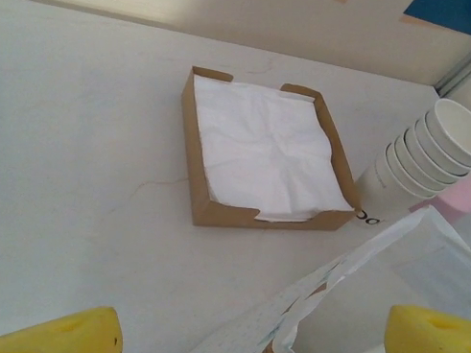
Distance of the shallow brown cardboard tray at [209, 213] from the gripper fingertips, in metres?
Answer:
Approximately 0.321 metres.
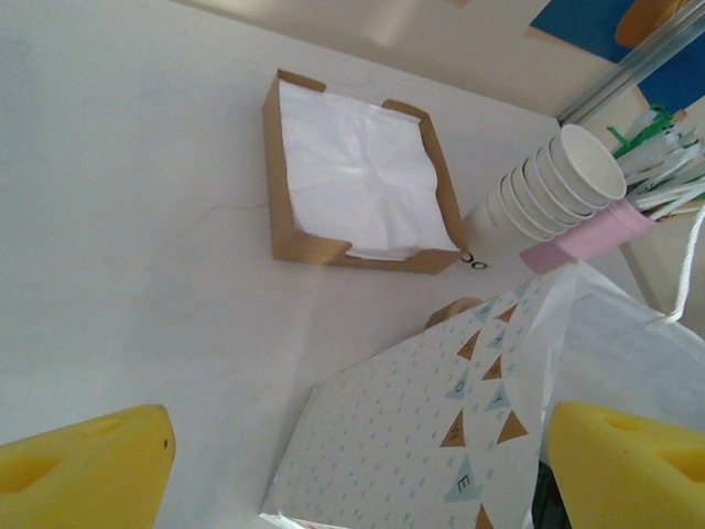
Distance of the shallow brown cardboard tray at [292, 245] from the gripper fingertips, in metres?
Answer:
Approximately 0.319 metres.
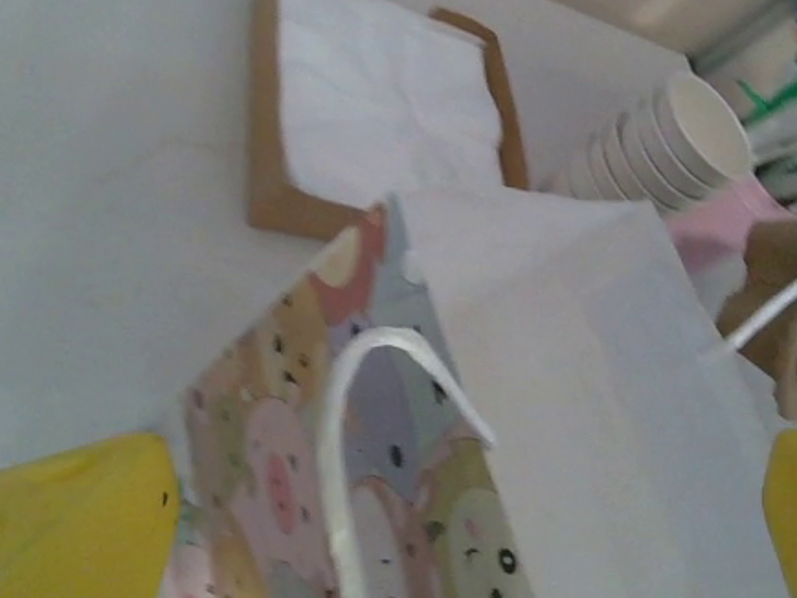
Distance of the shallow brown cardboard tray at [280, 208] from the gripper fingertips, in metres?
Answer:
Approximately 0.379 metres.
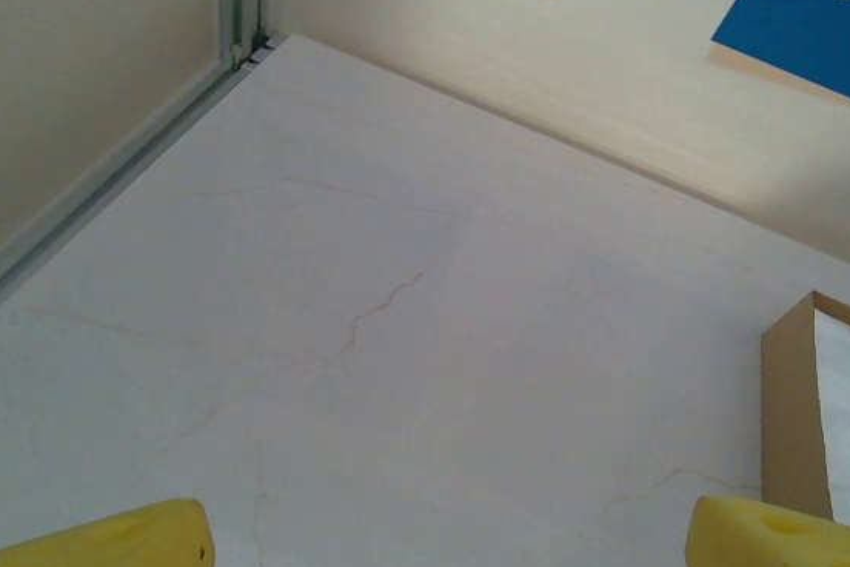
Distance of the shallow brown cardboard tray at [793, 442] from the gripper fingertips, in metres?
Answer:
Approximately 0.361 metres.
